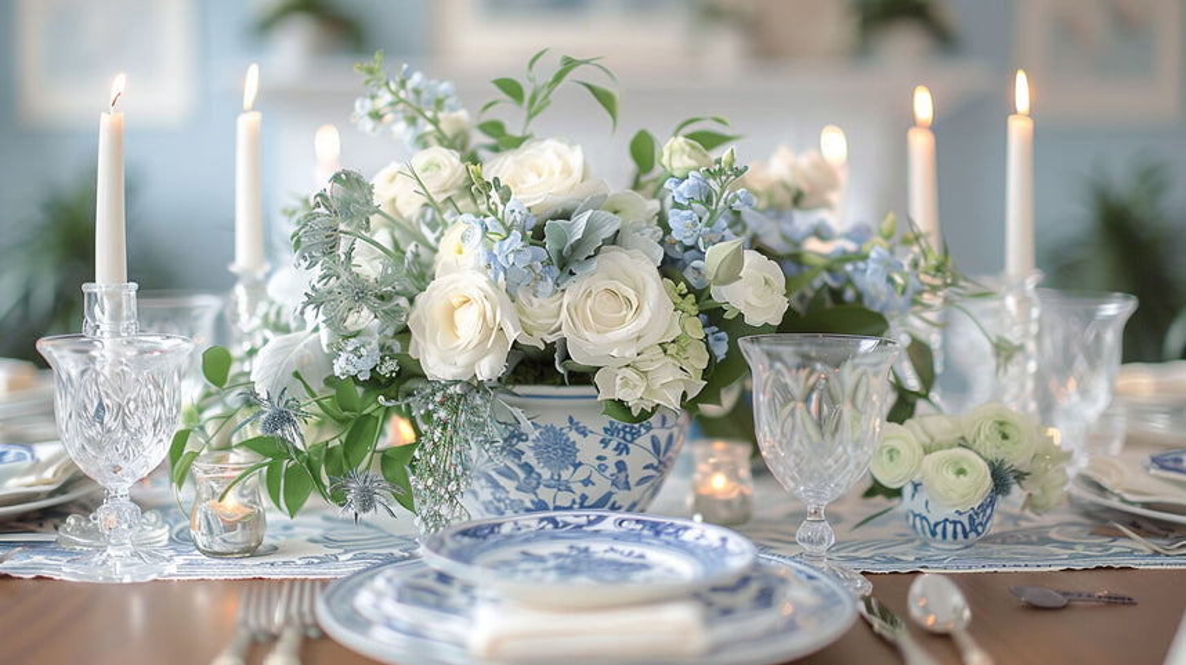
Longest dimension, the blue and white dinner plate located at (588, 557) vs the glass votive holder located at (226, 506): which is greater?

The blue and white dinner plate.

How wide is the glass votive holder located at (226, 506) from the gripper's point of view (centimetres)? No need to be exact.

About 5 cm.

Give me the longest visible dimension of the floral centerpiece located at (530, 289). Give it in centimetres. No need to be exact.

About 48 cm.

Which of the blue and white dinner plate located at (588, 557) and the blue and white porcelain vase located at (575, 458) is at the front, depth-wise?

The blue and white dinner plate.

